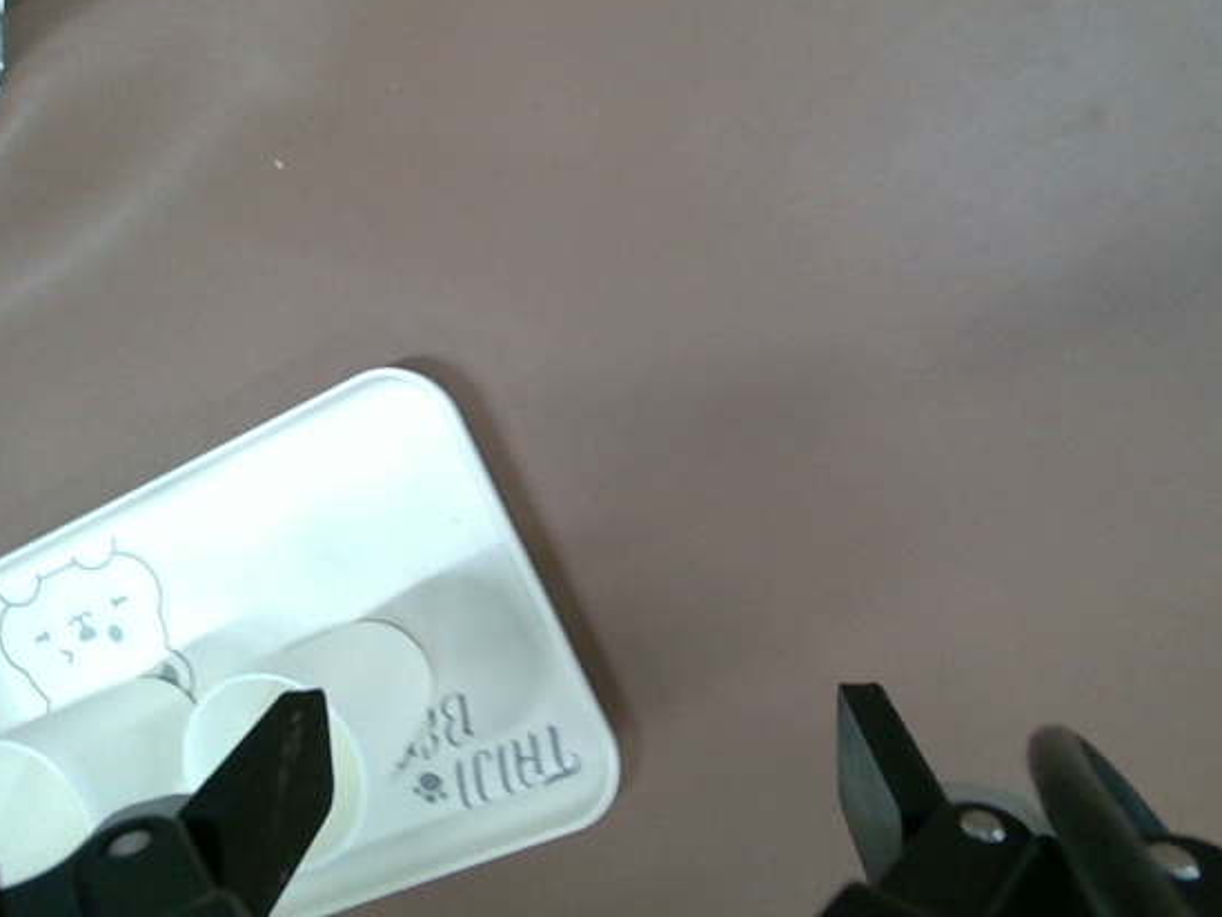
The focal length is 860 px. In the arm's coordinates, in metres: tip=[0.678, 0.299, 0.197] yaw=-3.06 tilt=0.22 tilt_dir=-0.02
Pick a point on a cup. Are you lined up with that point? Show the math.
Cup: pixel (18, 795)
Spot straight below the gripper: (716, 484)
Error right in the image ≈ -0.273 m
Error up in the image ≈ -0.121 m
Image right, in the arm's axes = (cos(yaw), sin(yaw)) = (cos(-3.06), sin(-3.06)) = (-0.997, -0.082)
Image up, in the arm's axes = (-sin(yaw), cos(yaw)) = (0.082, -0.997)
Move = error right * image right + error up * image up = -0.273 * (-0.997, -0.082) + (-0.121) * (0.082, -0.997) = (0.262, 0.143) m
New position = tip + move = (0.678, 0.299) + (0.262, 0.143) = (0.940, 0.442) m
Length of the move = sqrt(0.262^2 + 0.143^2) = 0.298 m
Lined up (within 0.02 m)? 0.298 >= 0.02, so no
